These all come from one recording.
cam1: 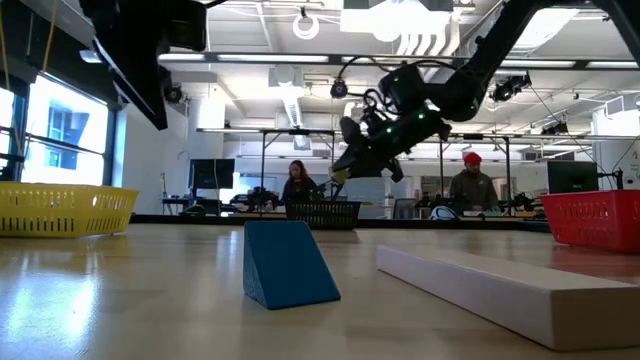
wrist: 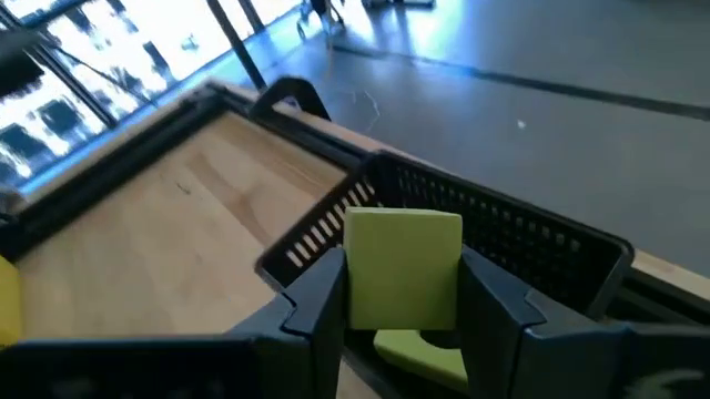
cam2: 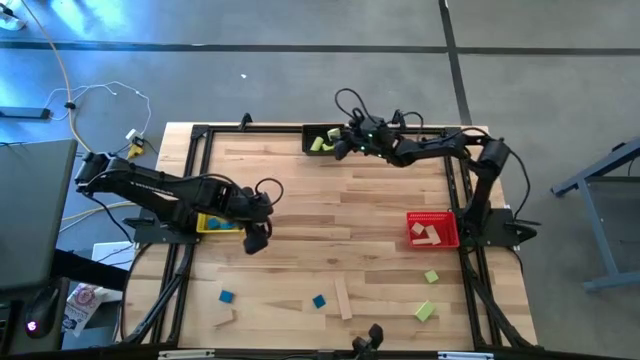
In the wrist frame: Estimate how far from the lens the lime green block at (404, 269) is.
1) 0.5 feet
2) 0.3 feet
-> 2
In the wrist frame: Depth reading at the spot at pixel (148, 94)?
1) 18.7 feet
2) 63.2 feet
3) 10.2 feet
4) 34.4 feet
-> 3
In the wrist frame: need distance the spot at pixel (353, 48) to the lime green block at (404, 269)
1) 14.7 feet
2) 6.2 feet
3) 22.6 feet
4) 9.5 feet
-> 4
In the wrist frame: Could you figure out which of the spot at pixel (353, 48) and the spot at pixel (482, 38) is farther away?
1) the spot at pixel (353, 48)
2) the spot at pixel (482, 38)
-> 1
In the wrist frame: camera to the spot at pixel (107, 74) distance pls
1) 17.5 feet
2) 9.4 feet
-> 2
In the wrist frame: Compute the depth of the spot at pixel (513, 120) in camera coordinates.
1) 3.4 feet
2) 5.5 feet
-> 2
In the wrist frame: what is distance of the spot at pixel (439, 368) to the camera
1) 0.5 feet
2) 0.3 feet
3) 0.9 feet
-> 1
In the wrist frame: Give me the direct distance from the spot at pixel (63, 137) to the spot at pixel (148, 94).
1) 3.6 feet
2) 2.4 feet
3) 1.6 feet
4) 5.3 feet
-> 2
